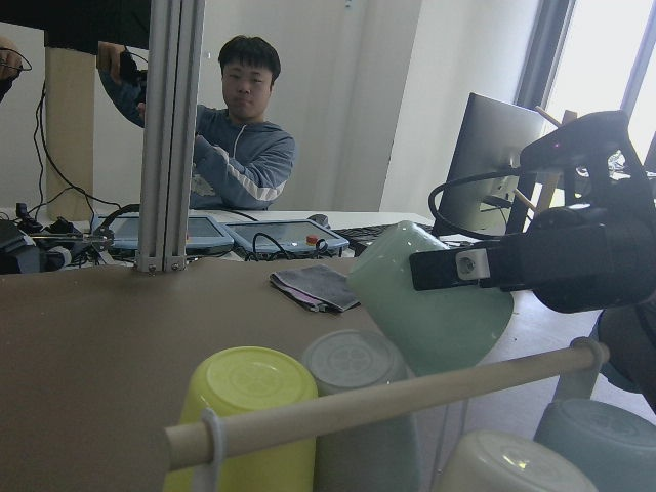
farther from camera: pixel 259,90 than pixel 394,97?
No

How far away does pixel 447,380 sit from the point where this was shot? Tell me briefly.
Somewhere near 0.214 meters.

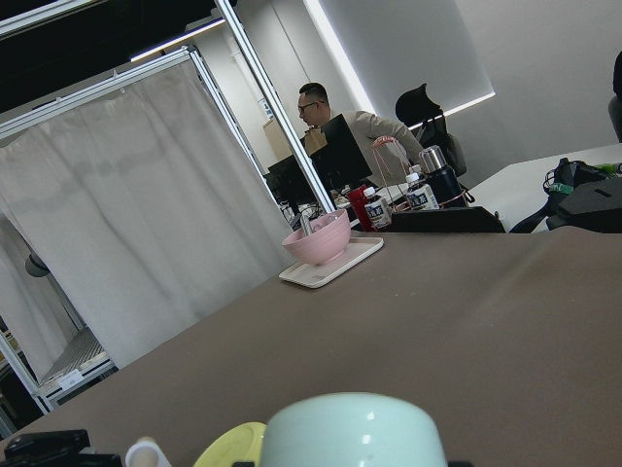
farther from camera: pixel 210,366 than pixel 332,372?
Yes

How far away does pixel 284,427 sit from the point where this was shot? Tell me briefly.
Somewhere near 0.136 meters.

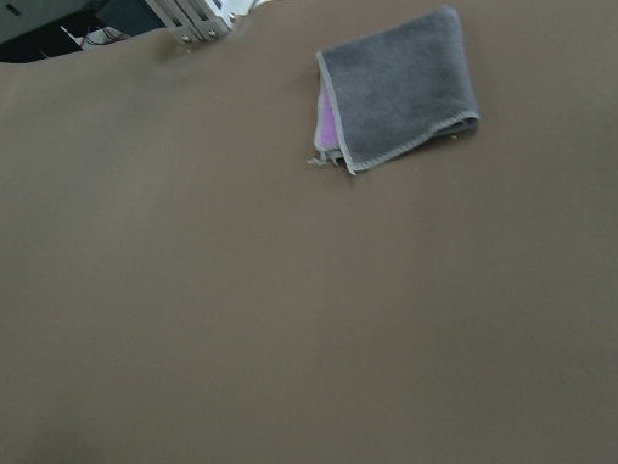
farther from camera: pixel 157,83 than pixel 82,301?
Yes

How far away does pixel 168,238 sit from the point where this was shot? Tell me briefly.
Somewhere near 0.496 meters.

